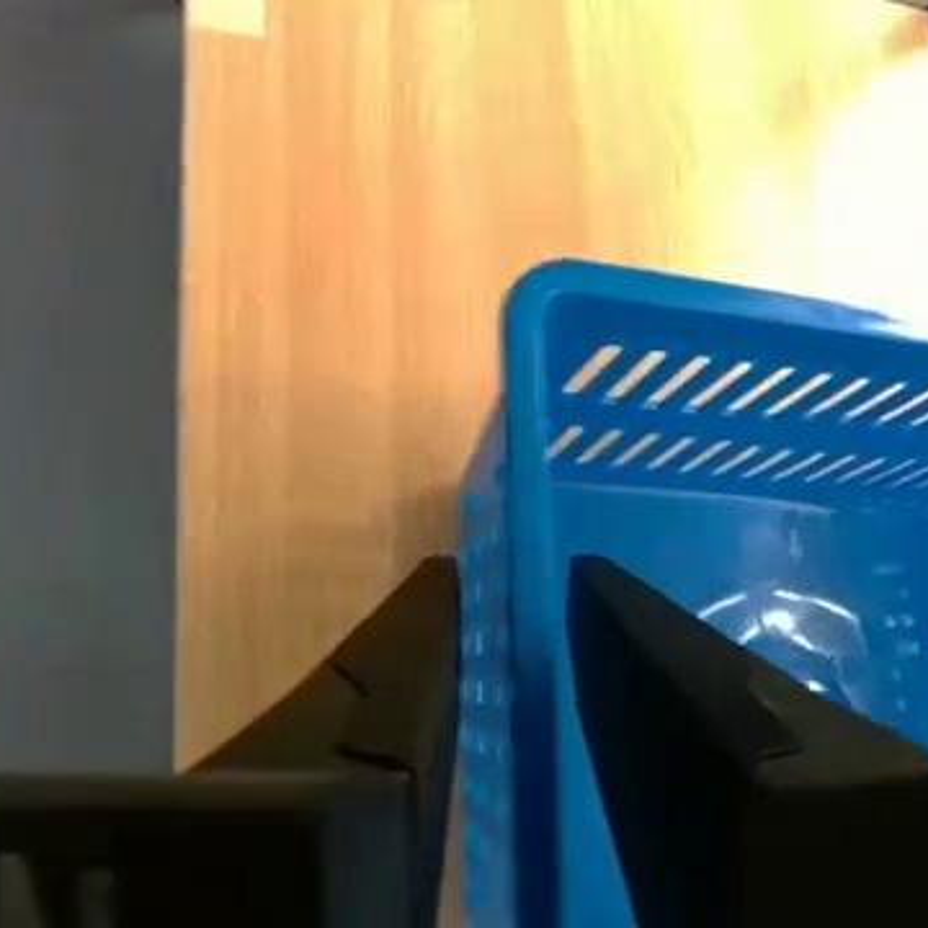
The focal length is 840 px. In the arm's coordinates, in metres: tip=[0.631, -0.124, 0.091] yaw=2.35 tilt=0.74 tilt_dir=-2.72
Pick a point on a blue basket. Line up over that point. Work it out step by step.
Blue basket: pixel (846, 540)
Where the gripper would land: (394, 653)
Gap right in the image ≈ 0.090 m
Gap up in the image ≈ 0.022 m
Image right, in the arm's axes = (cos(yaw), sin(yaw)) = (cos(2.35), sin(2.35)) = (-0.703, 0.711)
Image up, in the arm's axes = (-sin(yaw), cos(yaw)) = (-0.711, -0.703)
Move = gap right * image right + gap up * image up = 0.090 * (-0.703, 0.711) + 0.022 * (-0.711, -0.703) = (-0.079, 0.049) m
Target = tip + move = (0.631, -0.124) + (-0.079, 0.049) = (0.552, -0.075) m
Distance to move = sqrt((-0.079)^2 + 0.049^2) = 0.093 m
Lined up before the move (within 0.02 m)? 0.093 >= 0.02, so no
